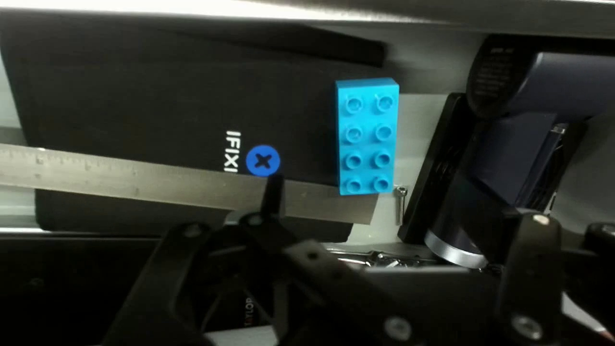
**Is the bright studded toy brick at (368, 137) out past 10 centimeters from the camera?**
yes

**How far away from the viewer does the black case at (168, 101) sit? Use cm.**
19 centimeters

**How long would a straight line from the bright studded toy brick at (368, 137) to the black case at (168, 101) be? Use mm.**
111 millimeters

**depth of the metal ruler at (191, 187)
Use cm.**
21 centimeters

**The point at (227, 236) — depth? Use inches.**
4 inches

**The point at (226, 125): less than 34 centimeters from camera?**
yes

